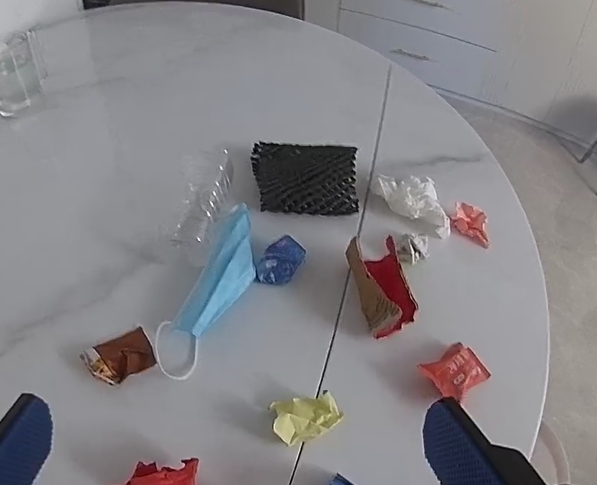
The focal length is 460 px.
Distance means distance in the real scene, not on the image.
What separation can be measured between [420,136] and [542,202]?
4.809ft

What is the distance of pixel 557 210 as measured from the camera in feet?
5.894

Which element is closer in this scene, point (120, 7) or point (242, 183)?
point (242, 183)

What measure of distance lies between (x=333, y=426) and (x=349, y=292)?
0.486ft

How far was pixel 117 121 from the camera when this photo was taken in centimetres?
61.4

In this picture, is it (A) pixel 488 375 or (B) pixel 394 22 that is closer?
(A) pixel 488 375

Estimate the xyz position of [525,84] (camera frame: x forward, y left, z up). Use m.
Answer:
(2.064, -1.191, 0.822)

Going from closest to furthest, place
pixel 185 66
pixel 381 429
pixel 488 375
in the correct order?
pixel 381 429 → pixel 488 375 → pixel 185 66

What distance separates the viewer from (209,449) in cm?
34.3

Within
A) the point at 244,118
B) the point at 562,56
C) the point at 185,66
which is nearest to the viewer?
the point at 244,118

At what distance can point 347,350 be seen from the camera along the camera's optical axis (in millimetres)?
419

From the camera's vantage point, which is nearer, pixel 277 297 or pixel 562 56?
pixel 277 297

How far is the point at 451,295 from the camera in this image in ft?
1.560

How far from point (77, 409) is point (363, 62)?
73.1 centimetres

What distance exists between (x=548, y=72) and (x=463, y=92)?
0.487 metres

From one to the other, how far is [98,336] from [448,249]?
15.50 inches

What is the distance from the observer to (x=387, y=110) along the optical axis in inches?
27.38

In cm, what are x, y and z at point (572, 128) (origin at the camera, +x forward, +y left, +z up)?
(213.8, -151.9, 64.3)

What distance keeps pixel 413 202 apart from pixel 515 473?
46.0cm

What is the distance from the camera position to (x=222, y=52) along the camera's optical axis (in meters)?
0.773

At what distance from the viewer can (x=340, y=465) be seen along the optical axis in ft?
1.144

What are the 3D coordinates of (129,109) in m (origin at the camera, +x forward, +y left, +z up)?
(0.636, 0.249, 0.205)

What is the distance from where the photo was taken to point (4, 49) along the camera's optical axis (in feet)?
1.767
